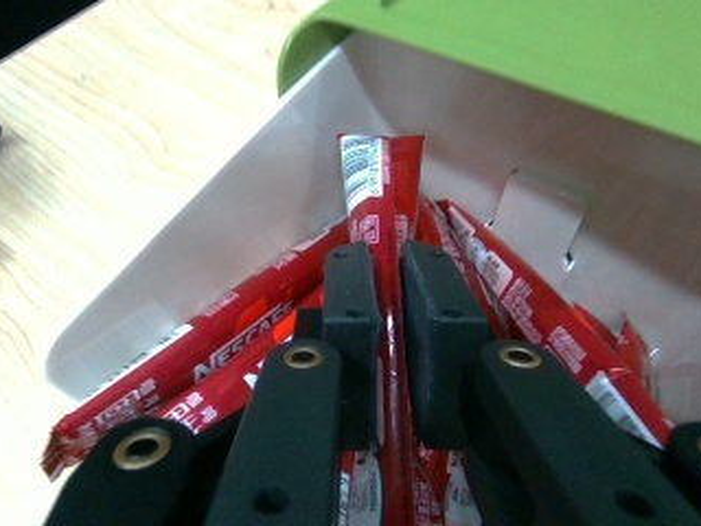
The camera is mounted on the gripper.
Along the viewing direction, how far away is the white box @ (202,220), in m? That's 0.121 m.
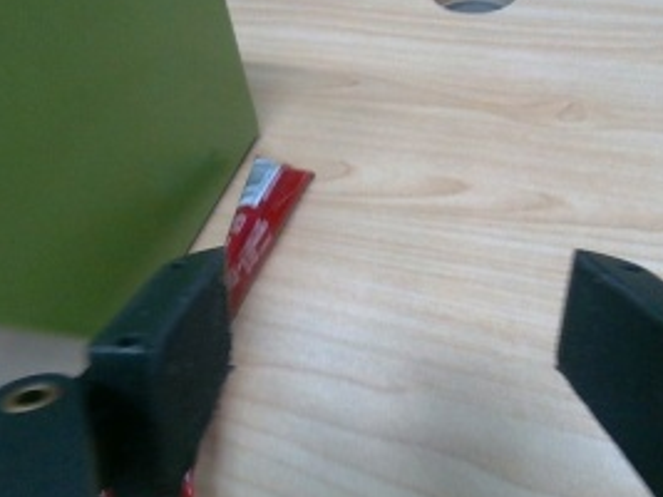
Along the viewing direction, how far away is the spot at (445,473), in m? That's 0.152 m.
